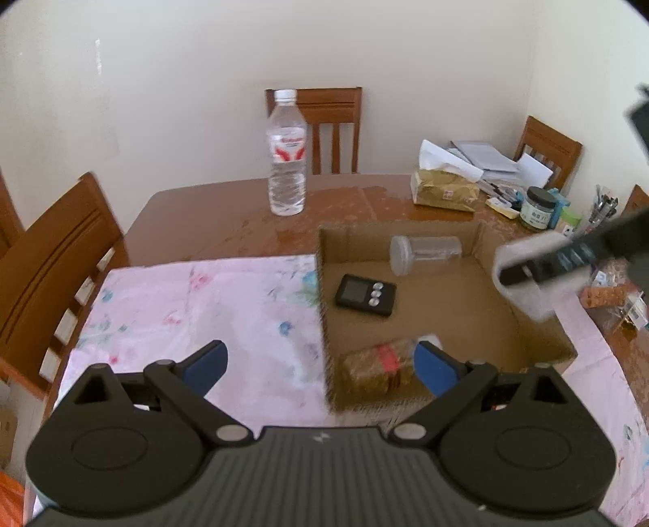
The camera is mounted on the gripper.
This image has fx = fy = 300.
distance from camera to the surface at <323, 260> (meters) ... 0.410
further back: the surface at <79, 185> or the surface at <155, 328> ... surface at <79, 185>
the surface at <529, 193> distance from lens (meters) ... 0.500
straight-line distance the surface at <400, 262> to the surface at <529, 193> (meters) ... 0.383
